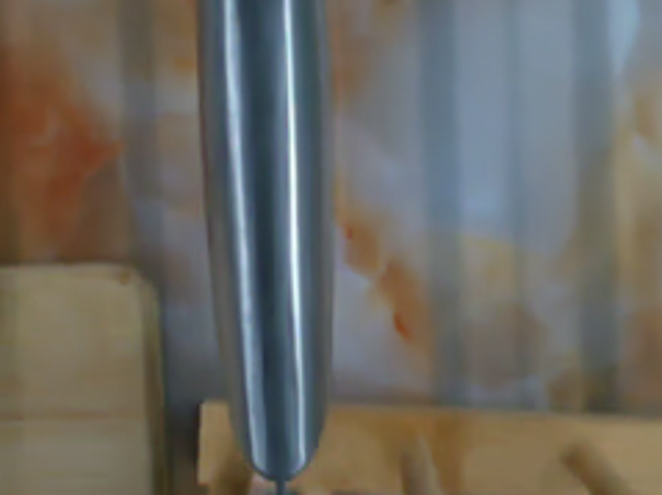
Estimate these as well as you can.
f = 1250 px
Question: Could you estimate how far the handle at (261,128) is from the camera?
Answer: 15.7 cm.

